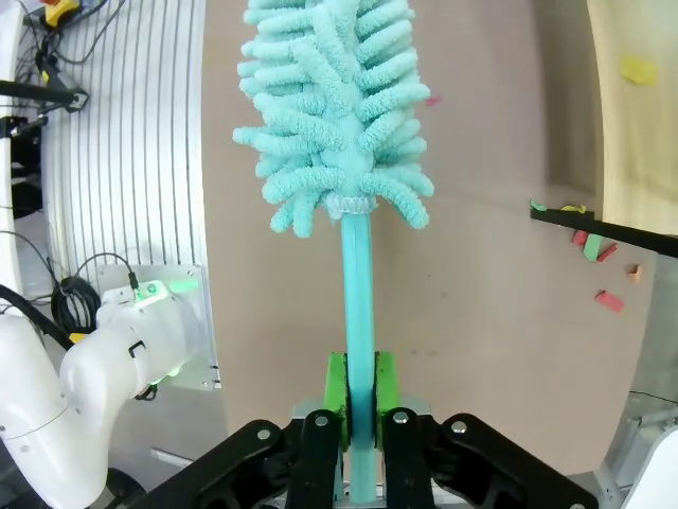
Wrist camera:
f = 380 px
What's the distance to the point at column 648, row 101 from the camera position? 21.3 centimeters.
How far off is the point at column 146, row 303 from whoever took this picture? 57.4 centimeters.
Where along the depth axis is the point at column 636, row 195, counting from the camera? 23.2 centimeters.
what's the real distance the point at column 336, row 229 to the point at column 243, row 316 16.5 centimeters.
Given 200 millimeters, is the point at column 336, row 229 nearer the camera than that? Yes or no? No.
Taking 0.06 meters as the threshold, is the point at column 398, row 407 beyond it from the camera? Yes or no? Yes.
